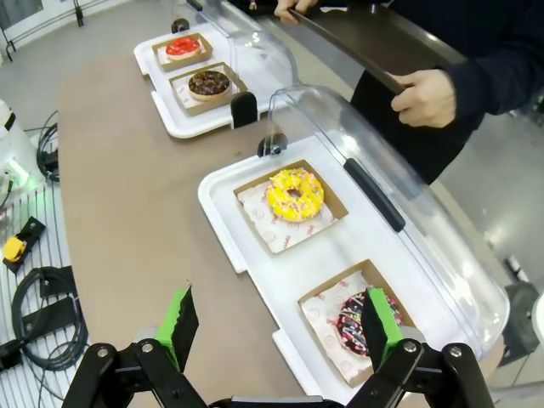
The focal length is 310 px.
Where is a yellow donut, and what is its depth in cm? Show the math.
Position in the image: (295, 195)
Edge pixels: (267, 195), (323, 195)
Size in pixels = 323 - 267 = 56 px
Actual size: about 9.1 cm
Depth = focal length * actual size / size in pixels = 310 * 9.1 / 56 = 50.4 cm
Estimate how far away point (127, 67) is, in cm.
72.1
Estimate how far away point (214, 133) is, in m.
0.601
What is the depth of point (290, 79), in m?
0.637
